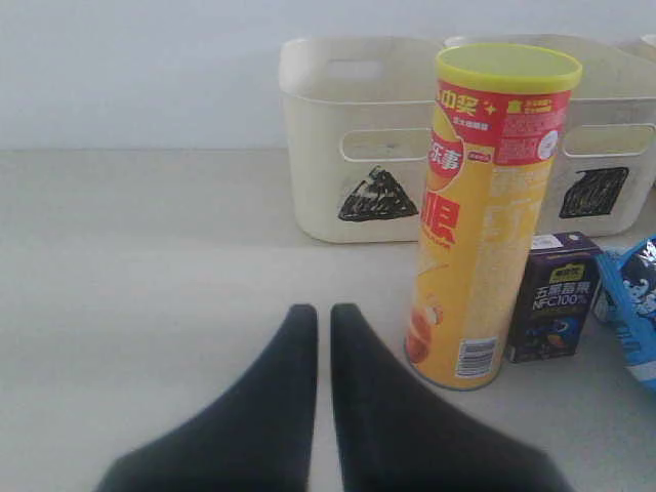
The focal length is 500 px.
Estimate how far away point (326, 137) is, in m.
0.416
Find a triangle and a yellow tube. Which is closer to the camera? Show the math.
Triangle: pixel (378, 197), depth ≈ 45.1 cm
Yellow tube: pixel (486, 214), depth ≈ 26.1 cm
Comparison: 26.1 < 45.1
Closer: yellow tube
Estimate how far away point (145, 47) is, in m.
0.614
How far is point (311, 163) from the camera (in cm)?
43.8
